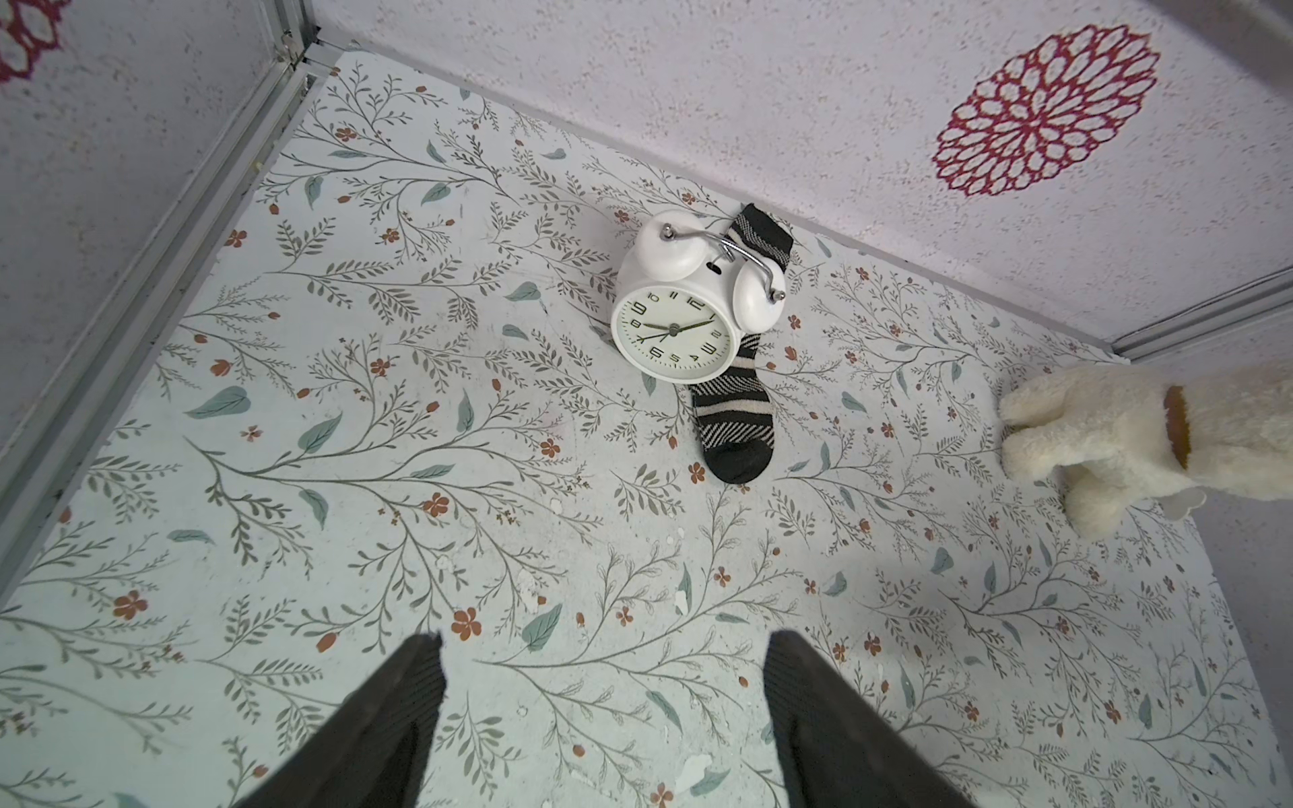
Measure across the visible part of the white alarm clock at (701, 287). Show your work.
Actual size ~ 12.2 cm
Endpoints: (654, 376), (728, 238)
Size in the image = sqrt((728 - 654)**2 + (376 - 238)**2) = 157 px
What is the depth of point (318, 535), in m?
0.282
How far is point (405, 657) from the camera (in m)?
0.084
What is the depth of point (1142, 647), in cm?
46.6
